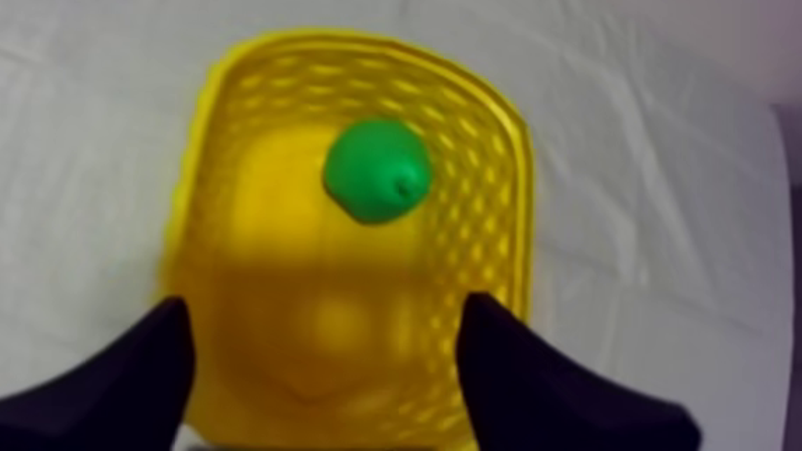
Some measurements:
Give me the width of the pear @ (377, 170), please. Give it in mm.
60 mm

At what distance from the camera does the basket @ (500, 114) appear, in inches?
11.1 in

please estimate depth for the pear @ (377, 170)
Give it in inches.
11.8 in

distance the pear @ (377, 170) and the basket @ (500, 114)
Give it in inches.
2.9 in

